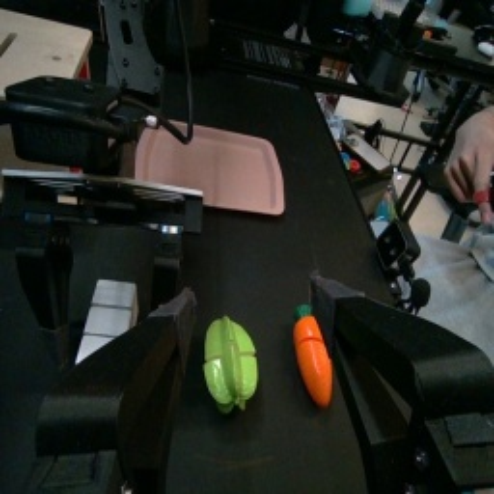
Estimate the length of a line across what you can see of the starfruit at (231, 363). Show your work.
Physical size ≈ 4.9 cm
Edge pixels: (203, 368), (256, 359)
Size in pixels = √((256 − 203)² + (368 − 359)²) = 54 px
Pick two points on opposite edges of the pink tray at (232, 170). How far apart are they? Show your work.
Physical size ≈ 22.5 cm
Edge pixels: (138, 152), (282, 181)
Size in pixels = √((282 − 138)² + (181 − 152)²) = 147 px
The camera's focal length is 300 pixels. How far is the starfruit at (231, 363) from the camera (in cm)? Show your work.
Distance = focal length × physical size ÷ size in pixels = 300 × 4.9 ÷ 54 = 27.2 cm
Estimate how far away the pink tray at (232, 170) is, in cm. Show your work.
Distance = focal length × physical size ÷ size in pixels = 300 × 22.5 ÷ 147 = 45.9 cm
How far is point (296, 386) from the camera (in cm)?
32.0
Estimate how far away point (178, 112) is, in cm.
55.1
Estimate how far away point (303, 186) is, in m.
0.51
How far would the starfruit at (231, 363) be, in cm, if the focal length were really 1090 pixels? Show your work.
Distance = focal length × physical size ÷ size in pixels = 1090 × 4.9 ÷ 54 = 98.9 cm
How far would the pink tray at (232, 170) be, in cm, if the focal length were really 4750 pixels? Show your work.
Distance = focal length × physical size ÷ size in pixels = 4750 × 22.5 ÷ 147 = 727.0 cm
